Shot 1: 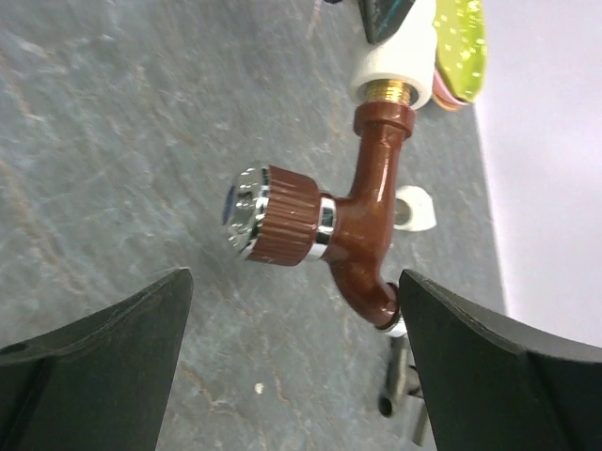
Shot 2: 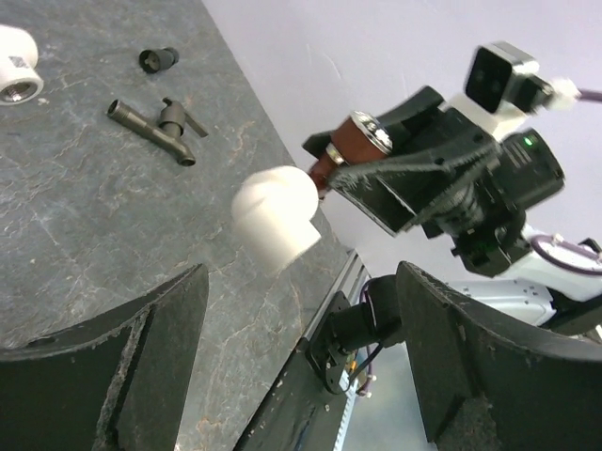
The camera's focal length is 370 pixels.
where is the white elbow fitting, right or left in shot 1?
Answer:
right
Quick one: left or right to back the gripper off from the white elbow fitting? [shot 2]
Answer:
right
